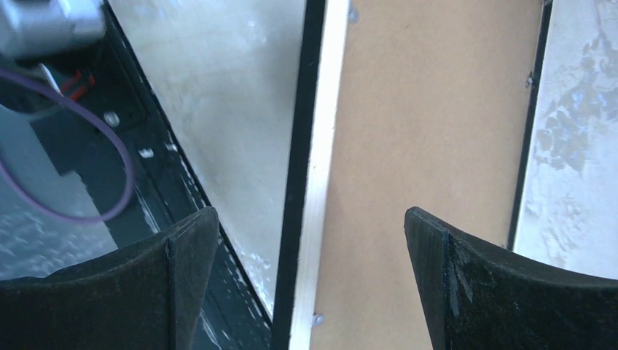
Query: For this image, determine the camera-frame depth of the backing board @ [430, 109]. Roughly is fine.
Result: 255 mm
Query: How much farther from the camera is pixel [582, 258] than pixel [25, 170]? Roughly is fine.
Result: 66 mm
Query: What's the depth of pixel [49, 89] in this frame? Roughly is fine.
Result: 280 mm
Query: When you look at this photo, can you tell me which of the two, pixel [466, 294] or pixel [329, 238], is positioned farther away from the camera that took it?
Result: pixel [329, 238]
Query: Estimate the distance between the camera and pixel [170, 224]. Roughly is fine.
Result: 361 mm
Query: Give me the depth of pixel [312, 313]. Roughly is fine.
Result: 188 mm
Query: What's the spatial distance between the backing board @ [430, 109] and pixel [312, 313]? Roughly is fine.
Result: 179 mm
